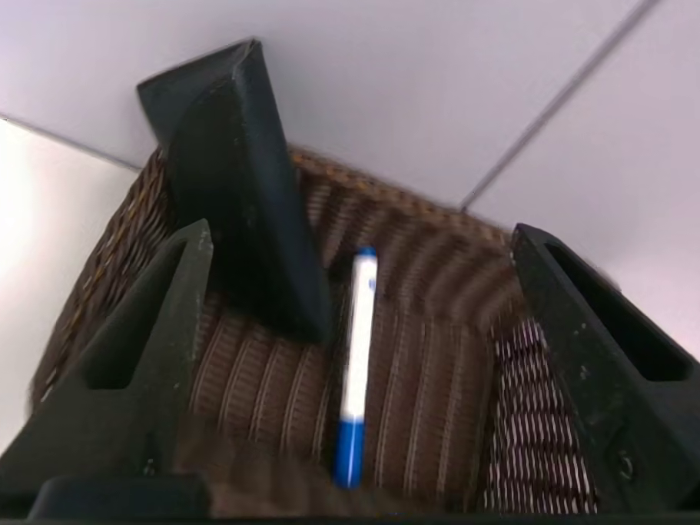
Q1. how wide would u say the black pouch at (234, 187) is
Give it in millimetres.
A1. 73 millimetres

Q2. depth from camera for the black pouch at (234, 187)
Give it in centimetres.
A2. 25.5 centimetres

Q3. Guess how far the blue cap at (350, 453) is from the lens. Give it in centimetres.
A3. 31.4 centimetres

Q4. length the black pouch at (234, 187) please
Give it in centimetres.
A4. 16.0 centimetres

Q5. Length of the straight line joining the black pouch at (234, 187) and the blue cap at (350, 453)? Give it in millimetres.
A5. 182 millimetres

